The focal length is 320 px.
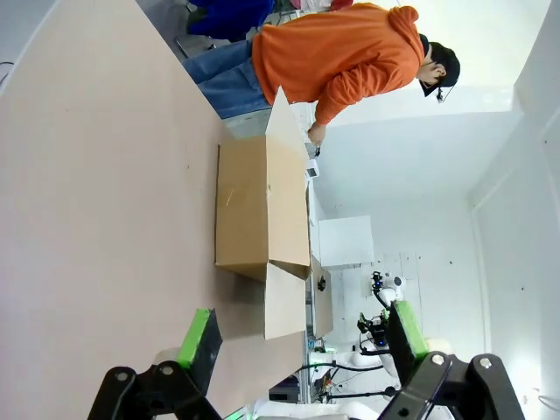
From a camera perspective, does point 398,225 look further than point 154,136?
Yes

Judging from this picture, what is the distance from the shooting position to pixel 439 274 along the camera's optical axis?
3110 mm

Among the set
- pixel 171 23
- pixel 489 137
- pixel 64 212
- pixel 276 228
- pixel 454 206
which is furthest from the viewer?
pixel 454 206

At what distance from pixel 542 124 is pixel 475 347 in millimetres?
2373

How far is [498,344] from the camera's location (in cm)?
245.4

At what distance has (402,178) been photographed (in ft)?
9.457

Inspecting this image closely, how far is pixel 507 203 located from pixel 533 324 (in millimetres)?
1066

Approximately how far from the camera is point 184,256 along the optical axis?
46.1 cm

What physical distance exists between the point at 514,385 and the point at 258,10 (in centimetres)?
351.9

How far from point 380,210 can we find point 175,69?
3.310 m

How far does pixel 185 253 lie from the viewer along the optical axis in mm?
465

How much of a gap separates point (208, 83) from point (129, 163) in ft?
3.381

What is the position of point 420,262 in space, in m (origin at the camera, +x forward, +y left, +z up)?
(3.212, -1.531, -0.514)

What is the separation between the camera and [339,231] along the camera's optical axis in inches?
100.57

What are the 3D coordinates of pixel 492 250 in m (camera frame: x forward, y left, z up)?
(2.678, -2.127, -0.359)

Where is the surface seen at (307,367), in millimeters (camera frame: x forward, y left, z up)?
(1870, -176, -980)

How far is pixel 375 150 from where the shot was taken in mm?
2436

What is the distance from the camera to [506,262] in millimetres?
2365

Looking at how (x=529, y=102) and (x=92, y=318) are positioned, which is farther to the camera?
(x=529, y=102)

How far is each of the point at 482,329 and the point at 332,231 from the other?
2068mm

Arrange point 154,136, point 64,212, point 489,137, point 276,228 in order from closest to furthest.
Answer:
1. point 64,212
2. point 154,136
3. point 276,228
4. point 489,137

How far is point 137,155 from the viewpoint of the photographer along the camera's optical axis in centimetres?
37.3

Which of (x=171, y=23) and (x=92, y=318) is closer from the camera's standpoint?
(x=92, y=318)
